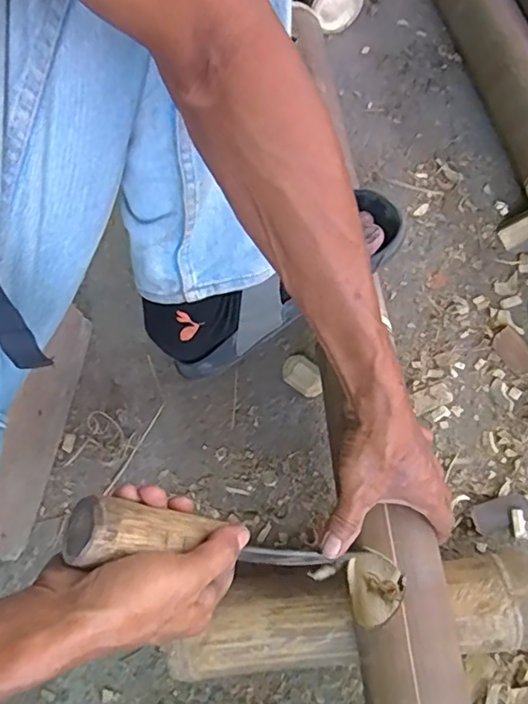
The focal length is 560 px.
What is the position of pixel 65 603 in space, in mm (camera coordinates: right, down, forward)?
(-108, 139, 313)

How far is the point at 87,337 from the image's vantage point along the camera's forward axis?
70.8 cm

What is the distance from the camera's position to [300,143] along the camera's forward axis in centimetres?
30.9

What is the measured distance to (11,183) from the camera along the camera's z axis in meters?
0.332

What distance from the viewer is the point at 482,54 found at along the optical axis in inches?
29.44

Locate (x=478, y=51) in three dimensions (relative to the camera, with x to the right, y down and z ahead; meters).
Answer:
(0.290, -0.404, 0.760)

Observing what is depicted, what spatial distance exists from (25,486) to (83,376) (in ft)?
0.476

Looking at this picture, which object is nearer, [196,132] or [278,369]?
[196,132]

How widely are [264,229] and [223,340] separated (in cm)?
24.3

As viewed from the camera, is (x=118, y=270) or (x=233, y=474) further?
(x=118, y=270)

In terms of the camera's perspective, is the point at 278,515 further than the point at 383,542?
Yes

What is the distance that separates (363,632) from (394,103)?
0.686 meters

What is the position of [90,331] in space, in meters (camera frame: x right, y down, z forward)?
(-0.212, -0.024, 0.713)

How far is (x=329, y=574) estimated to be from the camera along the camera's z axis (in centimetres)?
50.6

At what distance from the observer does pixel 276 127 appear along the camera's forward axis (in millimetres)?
305

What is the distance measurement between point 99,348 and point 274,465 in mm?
266

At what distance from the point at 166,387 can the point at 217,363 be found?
9.6 centimetres

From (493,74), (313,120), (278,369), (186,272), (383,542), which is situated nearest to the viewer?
(313,120)

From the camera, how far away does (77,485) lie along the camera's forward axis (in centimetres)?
64.1

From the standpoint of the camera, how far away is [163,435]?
641 mm

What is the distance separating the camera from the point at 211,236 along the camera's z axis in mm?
492

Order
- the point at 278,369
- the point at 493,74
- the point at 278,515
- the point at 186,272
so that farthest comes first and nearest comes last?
1. the point at 493,74
2. the point at 278,369
3. the point at 278,515
4. the point at 186,272

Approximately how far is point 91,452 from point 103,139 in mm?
388
